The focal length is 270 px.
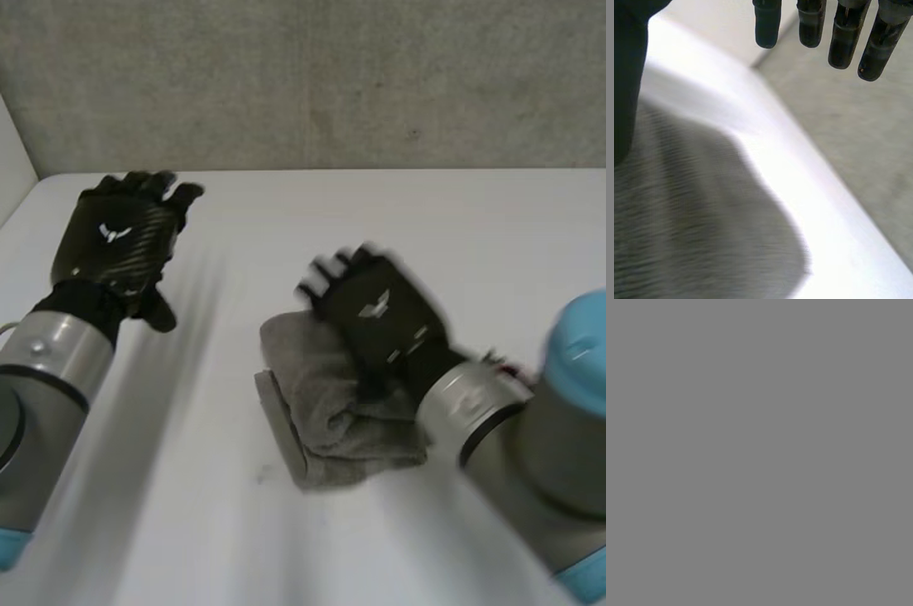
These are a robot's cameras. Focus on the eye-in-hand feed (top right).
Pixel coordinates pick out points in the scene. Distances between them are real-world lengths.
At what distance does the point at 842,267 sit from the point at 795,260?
10.6cm

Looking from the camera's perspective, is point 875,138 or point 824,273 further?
point 875,138

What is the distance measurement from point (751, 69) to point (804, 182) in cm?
53.5

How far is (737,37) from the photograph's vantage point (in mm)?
823

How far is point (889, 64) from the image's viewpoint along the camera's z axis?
0.68 meters

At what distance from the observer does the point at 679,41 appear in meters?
0.59

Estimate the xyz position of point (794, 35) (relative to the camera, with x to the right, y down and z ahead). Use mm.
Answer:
(101, -374, 877)

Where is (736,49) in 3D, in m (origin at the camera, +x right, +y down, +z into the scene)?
(-0.086, -0.319, 0.855)

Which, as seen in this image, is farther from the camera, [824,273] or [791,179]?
[791,179]

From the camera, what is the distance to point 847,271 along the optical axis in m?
0.38

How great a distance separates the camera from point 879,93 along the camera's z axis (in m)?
0.68

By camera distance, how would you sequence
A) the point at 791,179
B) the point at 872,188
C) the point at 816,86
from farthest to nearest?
the point at 816,86 → the point at 872,188 → the point at 791,179

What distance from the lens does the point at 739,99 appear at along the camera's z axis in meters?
0.59

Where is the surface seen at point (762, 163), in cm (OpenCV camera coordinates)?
(-0.1, 2.2, 43.7)

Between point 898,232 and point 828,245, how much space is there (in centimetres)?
30.3

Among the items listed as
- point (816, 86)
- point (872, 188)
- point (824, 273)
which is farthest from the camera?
point (816, 86)

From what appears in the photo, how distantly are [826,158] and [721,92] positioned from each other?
13.84 inches

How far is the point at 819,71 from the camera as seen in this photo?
0.80 meters

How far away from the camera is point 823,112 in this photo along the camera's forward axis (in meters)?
0.77

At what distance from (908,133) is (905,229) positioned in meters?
0.21

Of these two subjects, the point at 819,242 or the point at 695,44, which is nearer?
the point at 819,242

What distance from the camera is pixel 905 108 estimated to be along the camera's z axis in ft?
2.10

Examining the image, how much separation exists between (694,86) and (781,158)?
0.667 feet
